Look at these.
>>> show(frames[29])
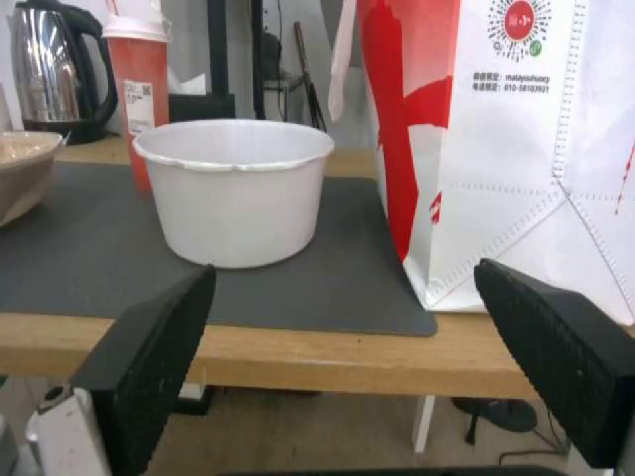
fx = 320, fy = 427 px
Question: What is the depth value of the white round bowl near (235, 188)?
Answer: Around 30.1 cm

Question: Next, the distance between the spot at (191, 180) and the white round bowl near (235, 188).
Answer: Around 4.1 cm

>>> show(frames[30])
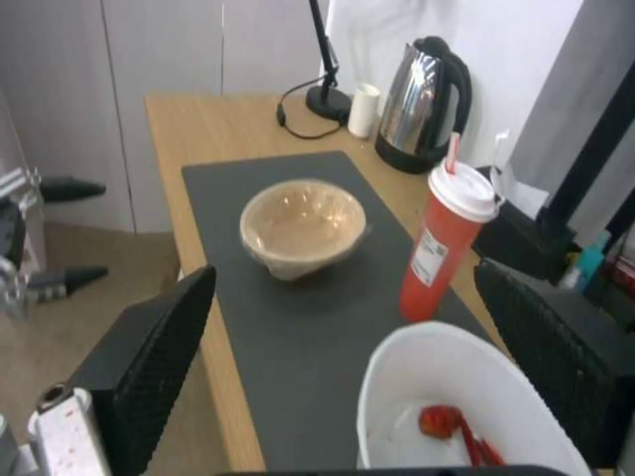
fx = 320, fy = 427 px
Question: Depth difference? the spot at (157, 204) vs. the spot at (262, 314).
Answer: Around 110.8 cm

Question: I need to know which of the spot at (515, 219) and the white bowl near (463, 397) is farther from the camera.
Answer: The spot at (515, 219)

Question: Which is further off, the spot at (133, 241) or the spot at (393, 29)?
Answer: The spot at (133, 241)

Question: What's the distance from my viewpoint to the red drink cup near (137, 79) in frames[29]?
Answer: Around 46.4 cm

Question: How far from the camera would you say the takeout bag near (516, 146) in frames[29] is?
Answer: Around 26.4 cm

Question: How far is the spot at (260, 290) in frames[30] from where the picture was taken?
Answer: Around 48.8 cm

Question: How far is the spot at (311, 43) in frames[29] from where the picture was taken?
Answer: Around 267.7 cm

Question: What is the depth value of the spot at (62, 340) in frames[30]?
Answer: Around 122.5 cm

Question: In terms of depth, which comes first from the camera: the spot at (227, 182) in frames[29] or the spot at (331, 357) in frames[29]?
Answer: The spot at (331, 357) in frames[29]

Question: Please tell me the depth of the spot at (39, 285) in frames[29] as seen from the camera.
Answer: Around 30.2 cm

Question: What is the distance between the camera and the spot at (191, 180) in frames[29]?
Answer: Around 29.9 cm

